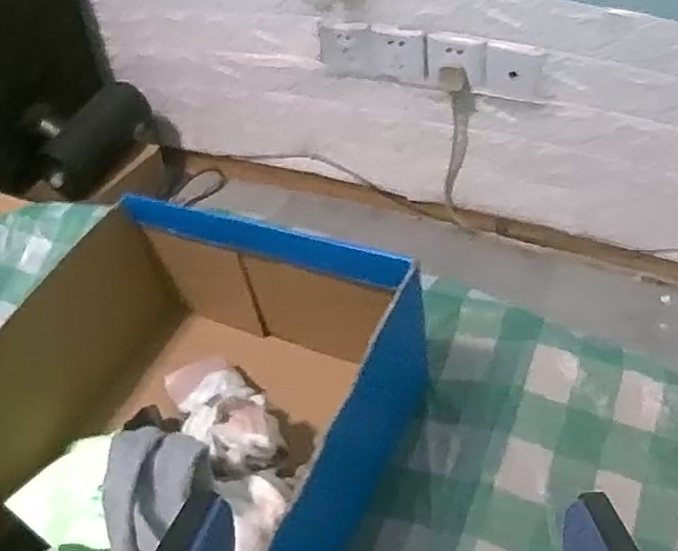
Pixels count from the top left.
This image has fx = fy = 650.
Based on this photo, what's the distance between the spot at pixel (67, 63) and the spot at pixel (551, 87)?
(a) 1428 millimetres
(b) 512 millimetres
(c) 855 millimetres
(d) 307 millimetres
c

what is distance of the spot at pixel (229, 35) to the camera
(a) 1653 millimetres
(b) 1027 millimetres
b

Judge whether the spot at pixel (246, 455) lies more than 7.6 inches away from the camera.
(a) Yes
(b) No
a

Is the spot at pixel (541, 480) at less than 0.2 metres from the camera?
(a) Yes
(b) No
b

